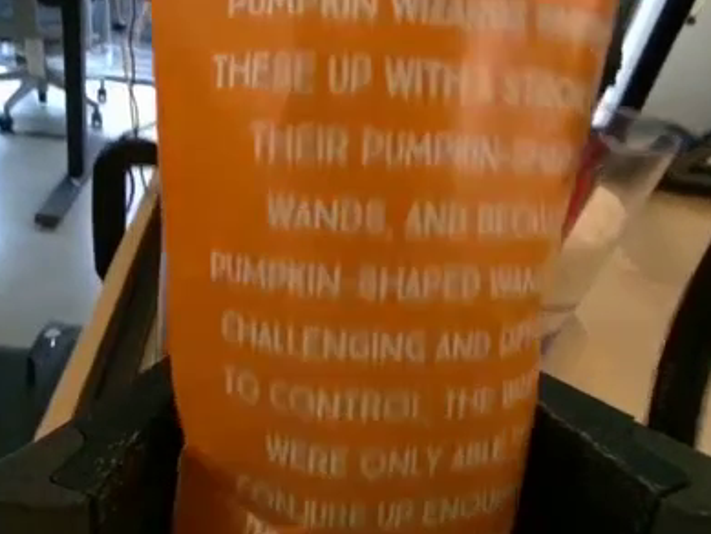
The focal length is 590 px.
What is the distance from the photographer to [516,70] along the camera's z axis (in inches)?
2.58

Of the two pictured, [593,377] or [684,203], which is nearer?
[593,377]

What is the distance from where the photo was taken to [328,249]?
65 mm

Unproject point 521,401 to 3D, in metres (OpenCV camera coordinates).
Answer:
(0.020, 0.017, 0.077)

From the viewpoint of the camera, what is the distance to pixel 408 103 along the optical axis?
63 millimetres

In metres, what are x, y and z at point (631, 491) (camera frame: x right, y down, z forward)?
(0.029, 0.024, 0.066)

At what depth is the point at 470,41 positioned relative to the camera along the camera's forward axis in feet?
0.21

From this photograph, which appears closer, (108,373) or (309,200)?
(309,200)

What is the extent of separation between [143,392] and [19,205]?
2131mm

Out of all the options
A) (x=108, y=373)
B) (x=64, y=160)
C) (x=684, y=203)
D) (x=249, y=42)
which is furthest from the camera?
(x=64, y=160)

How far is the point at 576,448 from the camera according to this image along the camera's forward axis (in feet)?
0.25

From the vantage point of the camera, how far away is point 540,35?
6.6 cm

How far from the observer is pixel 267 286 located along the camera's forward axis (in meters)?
0.07

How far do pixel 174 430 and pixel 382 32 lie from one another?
58mm

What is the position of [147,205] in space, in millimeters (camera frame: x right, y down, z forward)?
(-150, -44, 409)

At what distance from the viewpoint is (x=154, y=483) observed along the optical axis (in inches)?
2.92

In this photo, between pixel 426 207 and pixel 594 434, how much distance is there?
35mm

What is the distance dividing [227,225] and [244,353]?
1.5 centimetres

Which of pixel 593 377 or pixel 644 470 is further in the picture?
pixel 593 377

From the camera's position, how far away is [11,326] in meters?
1.41

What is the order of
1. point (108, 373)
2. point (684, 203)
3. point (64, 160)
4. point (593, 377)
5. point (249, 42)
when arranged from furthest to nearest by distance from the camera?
point (64, 160)
point (684, 203)
point (593, 377)
point (108, 373)
point (249, 42)

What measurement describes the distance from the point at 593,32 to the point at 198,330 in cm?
5.8

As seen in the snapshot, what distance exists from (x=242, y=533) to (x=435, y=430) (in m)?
0.03
